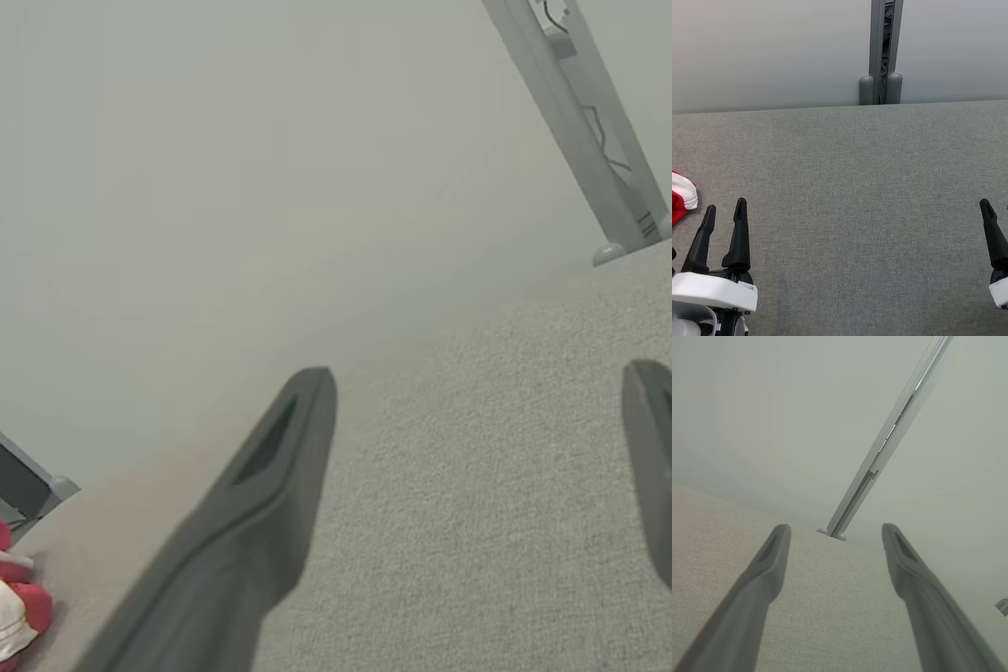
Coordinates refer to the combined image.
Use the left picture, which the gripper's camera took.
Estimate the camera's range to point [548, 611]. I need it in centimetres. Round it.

24 cm

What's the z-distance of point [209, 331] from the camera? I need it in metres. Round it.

0.94 m

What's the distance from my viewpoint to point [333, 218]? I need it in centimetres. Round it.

79 cm

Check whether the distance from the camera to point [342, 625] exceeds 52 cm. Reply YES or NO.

NO

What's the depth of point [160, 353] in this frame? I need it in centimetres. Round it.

99 cm

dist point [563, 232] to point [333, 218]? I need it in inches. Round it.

10 in

